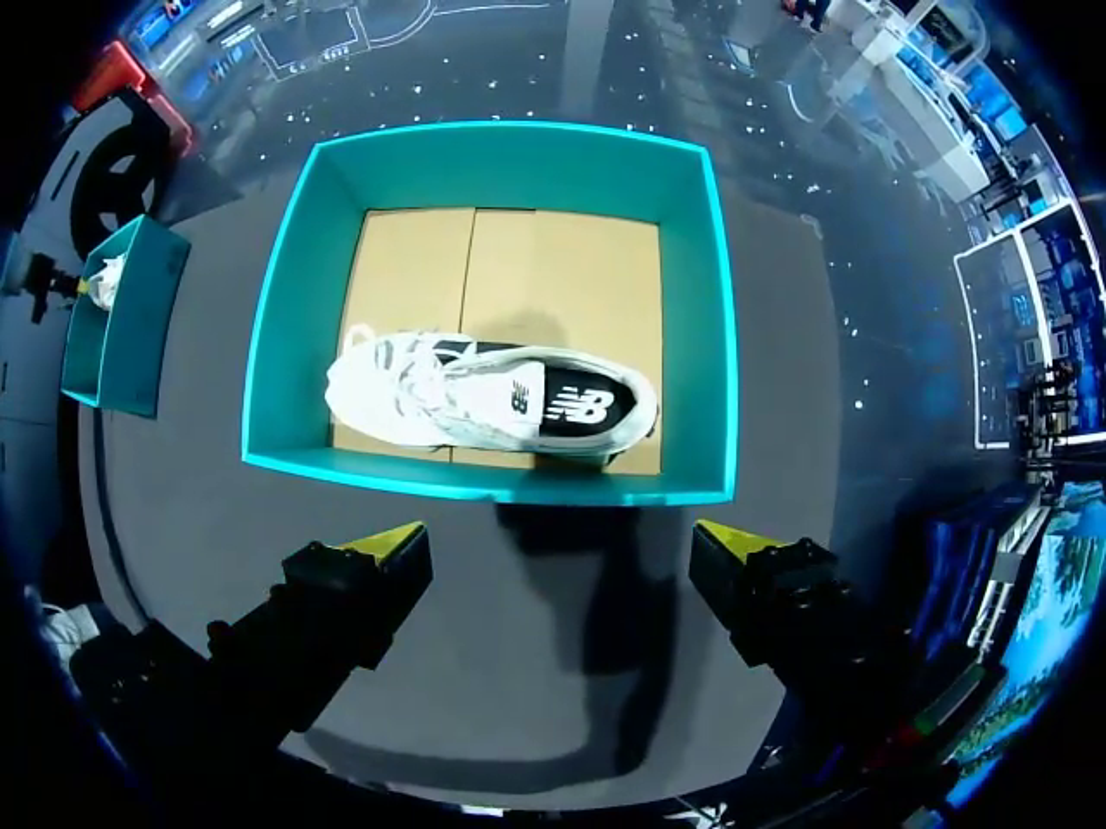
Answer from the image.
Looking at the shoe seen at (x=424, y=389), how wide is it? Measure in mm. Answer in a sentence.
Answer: Measured across, the shoe seen at (x=424, y=389) comes to 77 mm.
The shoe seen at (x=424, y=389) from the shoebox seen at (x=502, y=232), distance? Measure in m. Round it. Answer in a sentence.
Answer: The direct distance between the shoe seen at (x=424, y=389) and the shoebox seen at (x=502, y=232) works out to 0.21 m.
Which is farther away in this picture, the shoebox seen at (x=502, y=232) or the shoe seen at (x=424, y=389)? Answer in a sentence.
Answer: Of the shoebox seen at (x=502, y=232) and the shoe seen at (x=424, y=389), the camera is farther from the shoebox.
